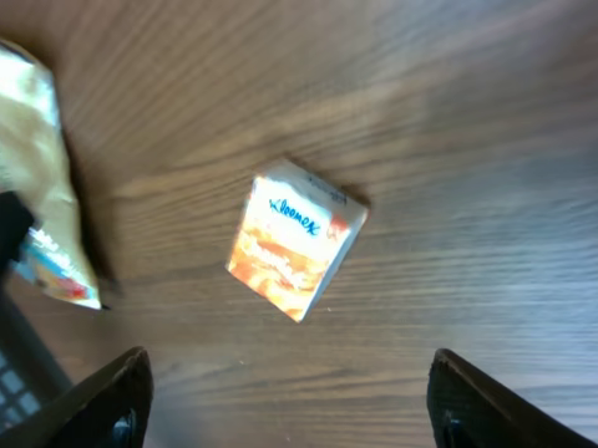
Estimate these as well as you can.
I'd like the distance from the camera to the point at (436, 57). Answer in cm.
The point at (436, 57) sits 15.8cm from the camera.
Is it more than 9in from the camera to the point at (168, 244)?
yes
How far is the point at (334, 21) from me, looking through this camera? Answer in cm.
From the viewpoint of this photo, the point at (334, 21) is 16.9cm away.
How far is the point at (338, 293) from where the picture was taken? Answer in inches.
The point at (338, 293) has a depth from the camera of 9.4in.
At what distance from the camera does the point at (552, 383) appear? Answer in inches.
In this image, the depth of the point at (552, 383) is roughly 7.9in.
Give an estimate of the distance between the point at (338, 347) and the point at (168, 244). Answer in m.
In the real scene, the point at (338, 347) and the point at (168, 244) are separated by 0.140m, point to point.
